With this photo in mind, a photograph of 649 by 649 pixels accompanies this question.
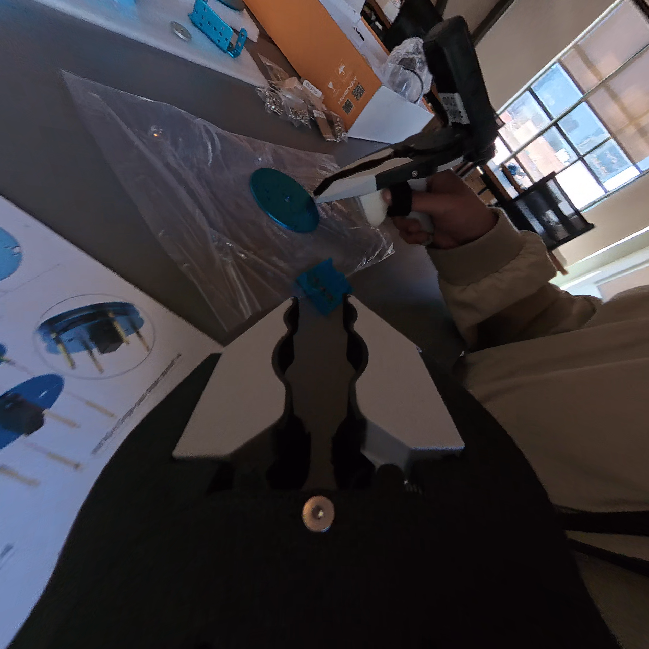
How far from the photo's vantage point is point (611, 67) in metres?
4.110

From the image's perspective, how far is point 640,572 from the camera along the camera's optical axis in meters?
0.165

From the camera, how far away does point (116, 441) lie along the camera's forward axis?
0.123 m

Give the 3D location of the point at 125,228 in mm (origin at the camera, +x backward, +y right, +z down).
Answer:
(-169, -123, -60)

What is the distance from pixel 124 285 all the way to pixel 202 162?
5.47 inches

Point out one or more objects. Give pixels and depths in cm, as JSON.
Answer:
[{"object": "plate", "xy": [282, 200], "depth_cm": 27.8}, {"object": "small blue bracket block", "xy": [323, 288], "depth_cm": 24.8}, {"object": "blue perforated bar", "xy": [214, 26], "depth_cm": 31.3}, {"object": "orange-and-white box", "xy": [333, 59], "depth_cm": 42.2}, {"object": "washer", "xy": [181, 30], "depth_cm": 28.8}]

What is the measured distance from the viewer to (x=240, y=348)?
0.316 ft

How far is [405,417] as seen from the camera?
72 mm

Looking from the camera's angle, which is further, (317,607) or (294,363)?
(294,363)

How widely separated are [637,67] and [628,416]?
22.608 feet

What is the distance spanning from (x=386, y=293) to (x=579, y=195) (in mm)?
6622

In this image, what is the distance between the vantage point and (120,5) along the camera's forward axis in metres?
0.252

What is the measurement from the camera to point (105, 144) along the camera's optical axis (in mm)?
176

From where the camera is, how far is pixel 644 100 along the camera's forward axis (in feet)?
13.249

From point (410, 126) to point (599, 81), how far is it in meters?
6.378

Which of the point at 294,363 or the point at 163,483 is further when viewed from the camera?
the point at 294,363

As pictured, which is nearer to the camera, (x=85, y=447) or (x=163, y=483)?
(x=163, y=483)

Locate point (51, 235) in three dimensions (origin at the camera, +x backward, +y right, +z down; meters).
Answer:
(-0.143, -0.143, -0.047)
